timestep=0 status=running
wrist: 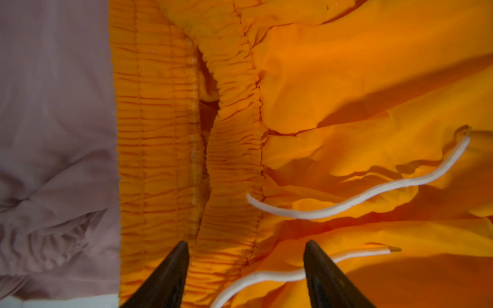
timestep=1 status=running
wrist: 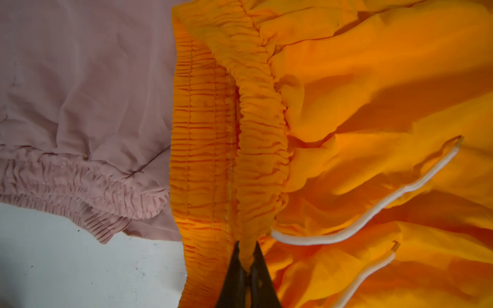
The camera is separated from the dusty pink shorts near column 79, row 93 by 15 cm.
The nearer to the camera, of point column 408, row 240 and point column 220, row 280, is point column 220, row 280.
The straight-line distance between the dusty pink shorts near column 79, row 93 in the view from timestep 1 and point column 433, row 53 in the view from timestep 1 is 31 cm.
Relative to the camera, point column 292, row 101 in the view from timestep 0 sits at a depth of 13 cm.
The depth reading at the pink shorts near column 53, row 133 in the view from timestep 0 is 10 cm.
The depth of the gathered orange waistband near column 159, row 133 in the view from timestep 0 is 12 cm.
